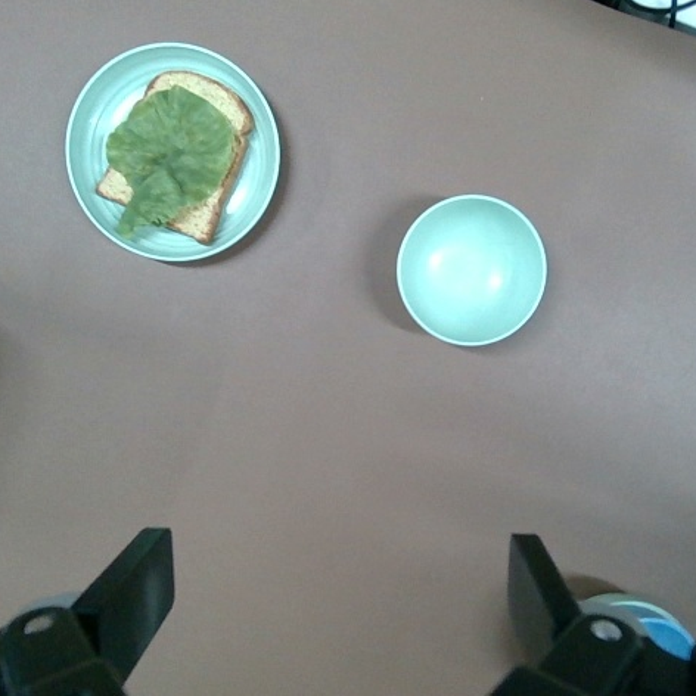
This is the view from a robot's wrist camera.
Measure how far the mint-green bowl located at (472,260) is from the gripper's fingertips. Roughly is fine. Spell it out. Four hundred thirty-three millimetres.
